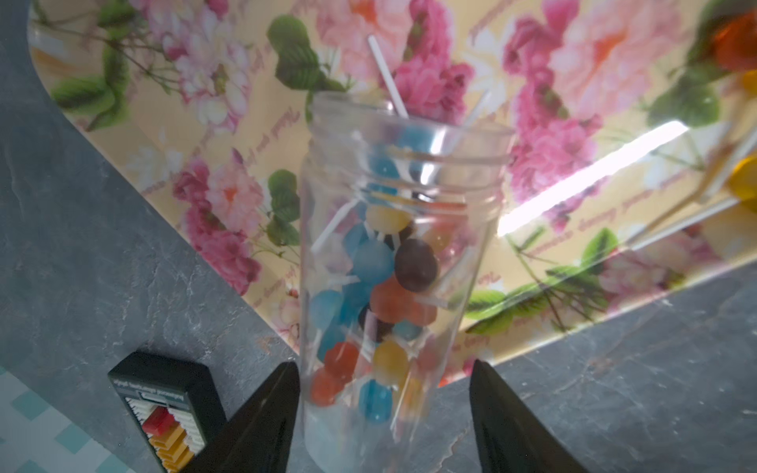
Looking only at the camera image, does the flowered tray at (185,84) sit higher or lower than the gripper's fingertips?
The flowered tray at (185,84) is higher in the camera image.
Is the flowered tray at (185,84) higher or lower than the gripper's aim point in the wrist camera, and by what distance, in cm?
You need 8.9 cm up.
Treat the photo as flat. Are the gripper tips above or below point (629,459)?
In the photo, the gripper tips are above point (629,459).
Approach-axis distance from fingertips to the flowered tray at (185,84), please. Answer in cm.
The flowered tray at (185,84) is 5.5 cm ahead.
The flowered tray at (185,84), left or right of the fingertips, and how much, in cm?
Estimate: 7.8 cm left.
